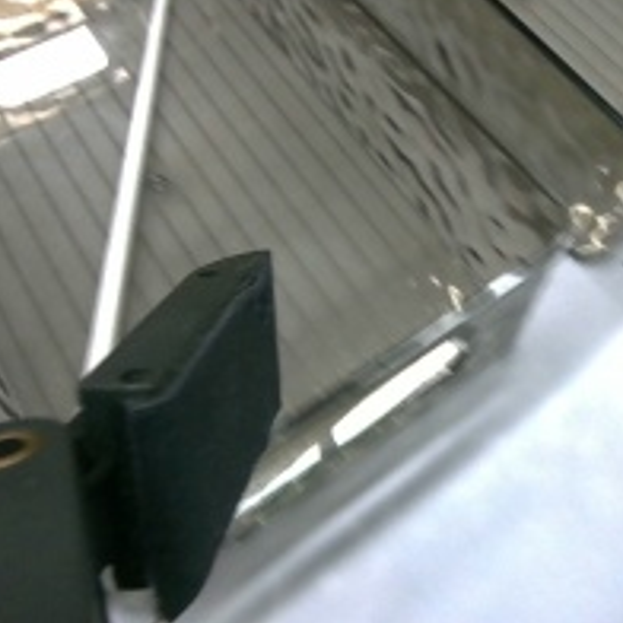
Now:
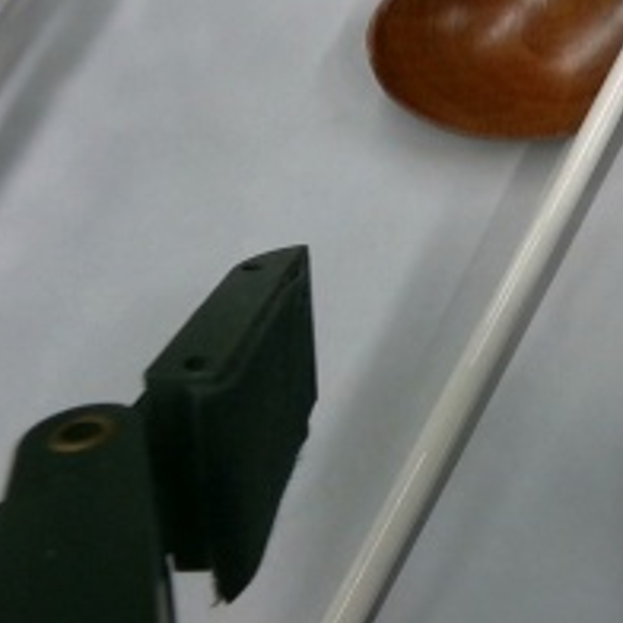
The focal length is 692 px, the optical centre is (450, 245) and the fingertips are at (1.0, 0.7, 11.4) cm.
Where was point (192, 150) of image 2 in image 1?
[563, 515]
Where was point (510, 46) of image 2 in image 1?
out of view
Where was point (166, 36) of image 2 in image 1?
[568, 434]
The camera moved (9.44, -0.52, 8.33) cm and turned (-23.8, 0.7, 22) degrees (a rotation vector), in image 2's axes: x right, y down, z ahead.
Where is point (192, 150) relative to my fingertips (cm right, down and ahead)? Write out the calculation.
Match in image 1: (563, 515)
Lens distortion: small
Without the rotation = (563, 515) rotated by (23.8, -0.7, -22) degrees = (583, 166)
Disparity in x = 583 − 192 = 391 px
Pixels from centre = 583 − 450 = 133 px
Depth = (focal length × move right − pixels from centre × move ahead) / disparity = (692 × 9.44 − 133 × 8.33) / 391 = (6532.48 − 1107.89) / 391 = 5424.59 / 391 = 13.9 cm
Right of the camera = (x − centre x) × depth / focal length = (192 − 450) × 13.9 / 692 = -5.2 cm
Down from the camera = (y − centre y) × depth / focal length = (150 − 245) × 13.9 / 692 = -1.9 cm
Offset = (right, down, depth) − fingertips = (-5.2, -1.9, 13.9) − (1.0, 0.7, 11.4) = (-6.2, -2.6, 2.5) cm
Would the fingertips close on that exact spot? no
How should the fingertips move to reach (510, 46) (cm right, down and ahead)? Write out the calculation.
Match in image 1: out of view, so can't triangulate
Depth by eye ≈ 12.6 cm
Right of the camera = (x − centre x) × depth / focal length = (510 − 450) × 12.6 / 692 = 1.1 cm
Down from the camera = (y − centre y) × depth / focal length = (46 − 245) × 12.6 / 692 = -3.6 cm
Offset = (right, down, depth) − fingertips = (1.1, -3.6, 12.6) − (1.0, 0.7, 11.4) = (0.1, -4.3, 1.2) cm
Would the fingertips close on that exact spot? no
